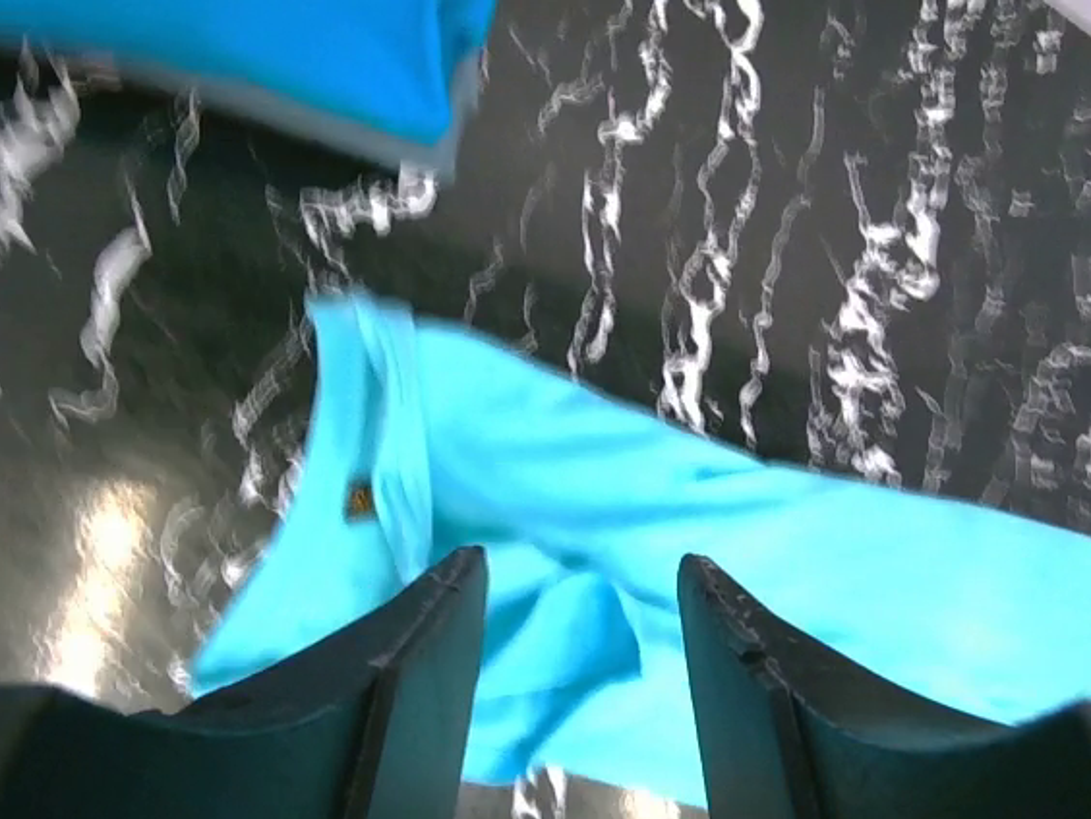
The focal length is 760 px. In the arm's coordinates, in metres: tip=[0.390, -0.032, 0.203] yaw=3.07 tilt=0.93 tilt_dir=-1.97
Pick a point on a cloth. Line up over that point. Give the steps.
Cloth: pixel (1006, 618)
Where the gripper would land: (413, 513)
Error right in the image ≈ 0.366 m
Error up in the image ≈ -0.071 m
Image right, in the arm's axes = (cos(yaw), sin(yaw)) = (cos(3.07), sin(3.07)) = (-0.997, 0.072)
Image up, in the arm's axes = (-sin(yaw), cos(yaw)) = (-0.072, -0.997)
Move = error right × image right + error up × image up = 0.366 × (-0.997, 0.072) + (-0.071) × (-0.072, -0.997) = (-0.360, 0.097) m
Goal = tip + move = (0.390, -0.032) + (-0.360, 0.097) = (0.030, 0.065) m
Length of the move = √((-0.360)² + 0.097²) = 0.373 m
Lined up already (within 0.02 m)? 0.373 ≥ 0.02, so no
